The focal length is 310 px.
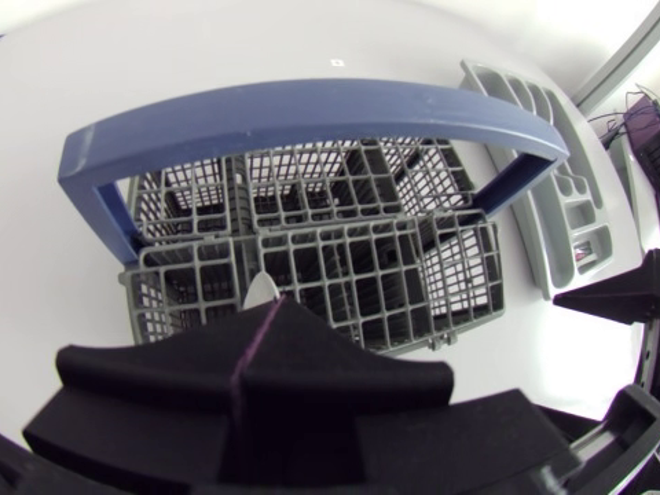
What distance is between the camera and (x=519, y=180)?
0.160 meters

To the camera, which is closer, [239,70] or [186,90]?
[186,90]

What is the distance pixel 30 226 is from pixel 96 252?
0.099 meters

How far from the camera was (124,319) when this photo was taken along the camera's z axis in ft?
0.735

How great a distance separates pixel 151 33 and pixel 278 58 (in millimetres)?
206

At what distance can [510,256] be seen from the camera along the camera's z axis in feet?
1.160

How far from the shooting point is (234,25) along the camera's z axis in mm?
363

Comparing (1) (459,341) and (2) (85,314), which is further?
(1) (459,341)

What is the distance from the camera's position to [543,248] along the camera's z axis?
1.062ft

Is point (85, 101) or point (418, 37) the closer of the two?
point (85, 101)

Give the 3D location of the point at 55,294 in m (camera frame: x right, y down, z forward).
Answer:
(-0.255, 0.052, 0.208)

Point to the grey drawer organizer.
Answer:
(552, 150)

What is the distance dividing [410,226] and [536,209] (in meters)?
0.336

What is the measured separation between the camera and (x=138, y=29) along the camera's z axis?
1.058 ft

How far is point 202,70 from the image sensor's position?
1.060 ft

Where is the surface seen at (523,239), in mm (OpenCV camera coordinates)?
(265, -5, 367)

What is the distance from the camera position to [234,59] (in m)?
0.340

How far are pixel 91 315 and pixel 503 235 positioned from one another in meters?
0.467
